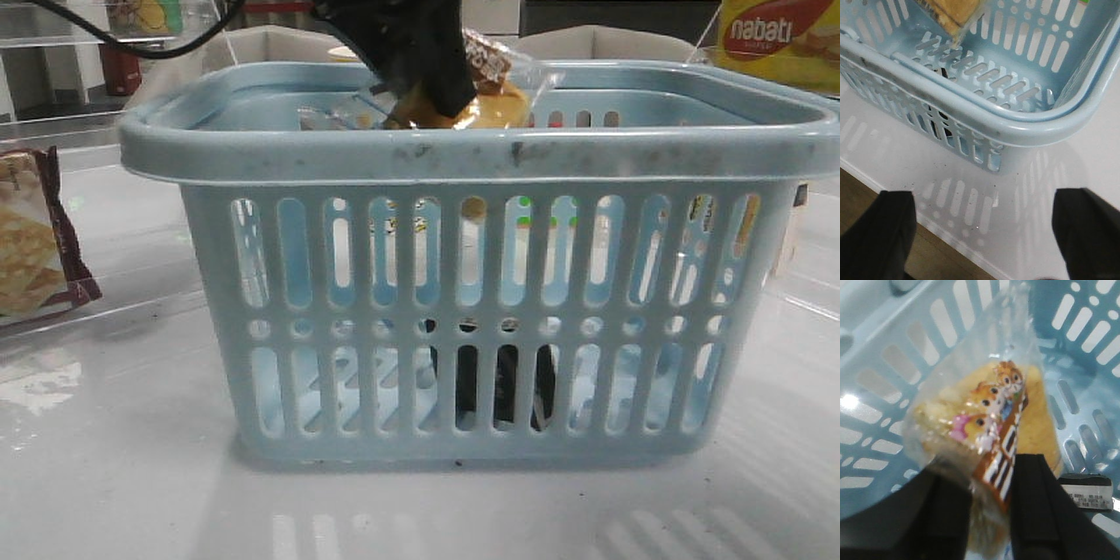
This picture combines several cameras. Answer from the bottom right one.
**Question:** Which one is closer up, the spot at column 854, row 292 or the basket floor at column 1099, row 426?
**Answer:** spot at column 854, row 292

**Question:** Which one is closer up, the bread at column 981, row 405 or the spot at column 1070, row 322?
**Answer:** bread at column 981, row 405

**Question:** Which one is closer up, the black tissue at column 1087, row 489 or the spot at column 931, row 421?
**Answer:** spot at column 931, row 421

